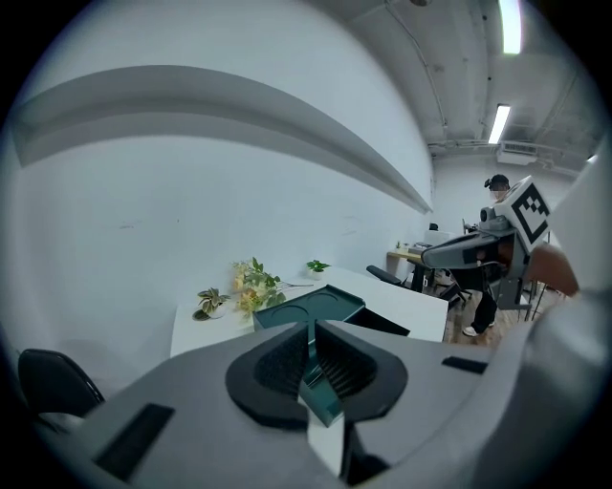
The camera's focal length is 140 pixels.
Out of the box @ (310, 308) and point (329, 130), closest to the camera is the box @ (310, 308).
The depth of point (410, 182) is 1340 millimeters.
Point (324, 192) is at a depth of 746 millimeters.
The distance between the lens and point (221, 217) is 449 millimeters.
